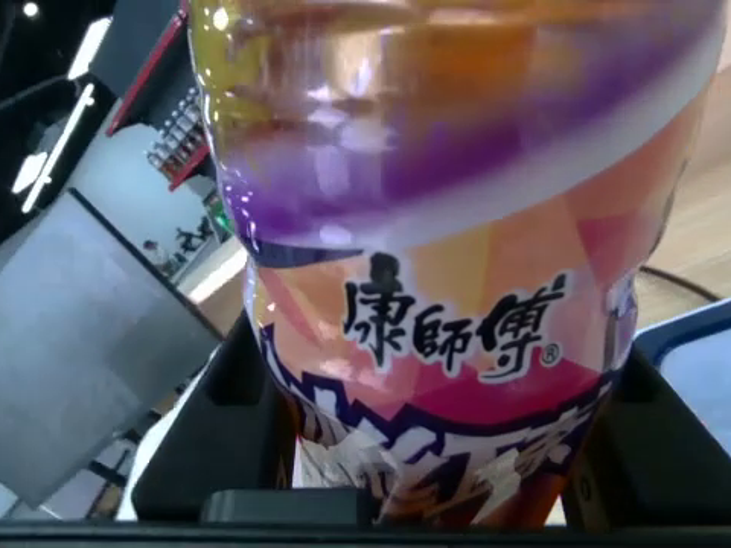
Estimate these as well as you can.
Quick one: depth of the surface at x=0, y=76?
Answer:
141.3 inches
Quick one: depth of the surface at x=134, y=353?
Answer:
29.0 inches
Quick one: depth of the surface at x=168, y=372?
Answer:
28.9 inches
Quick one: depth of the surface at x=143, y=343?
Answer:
28.5 inches
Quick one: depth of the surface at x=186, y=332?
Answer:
27.4 inches
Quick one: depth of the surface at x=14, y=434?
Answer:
34.3 inches
